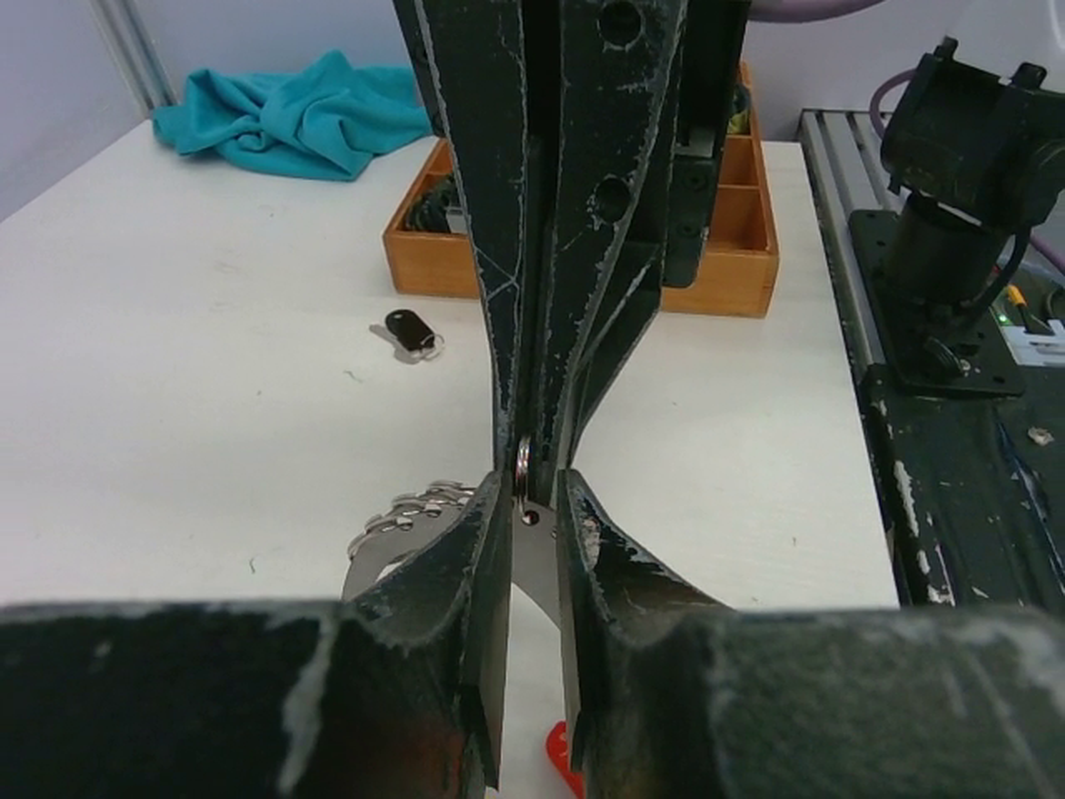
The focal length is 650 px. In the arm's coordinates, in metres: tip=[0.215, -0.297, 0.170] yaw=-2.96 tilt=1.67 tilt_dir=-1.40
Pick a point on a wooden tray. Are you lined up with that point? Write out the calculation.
Wooden tray: at (430, 265)
Where the gripper would land if lowered vertically: (534, 498)
Error right in the image ≈ -0.081 m
Error up in the image ≈ 0.288 m
Image right, in the arm's axes = (cos(yaw), sin(yaw)) = (cos(-2.96), sin(-2.96)) = (-0.984, -0.181)
Image up, in the arm's axes = (-sin(yaw), cos(yaw)) = (0.181, -0.984)
Move = error right × image right + error up × image up = -0.081 × (-0.984, -0.181) + 0.288 × (0.181, -0.984) = (0.132, -0.269) m
Target = tip + move = (0.215, -0.297) + (0.132, -0.269) = (0.347, -0.566) m
Distance to move = √(0.132² + (-0.269)²) = 0.300 m
Lined up (within 0.02 m)? 0.300 ≥ 0.02, so no
